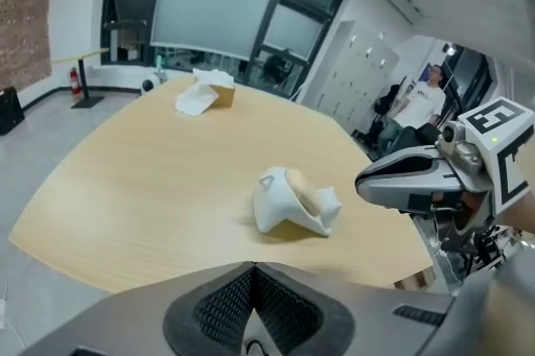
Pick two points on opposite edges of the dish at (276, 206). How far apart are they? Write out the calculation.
True size ≈ 7.6 cm
Edge pixels: (295, 223), (298, 170)
Size in pixels = √((298 − 295)² + (223 − 170)²) = 53 px
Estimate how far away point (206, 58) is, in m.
2.125
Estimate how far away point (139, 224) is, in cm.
18.0
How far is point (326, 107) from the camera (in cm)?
206.1
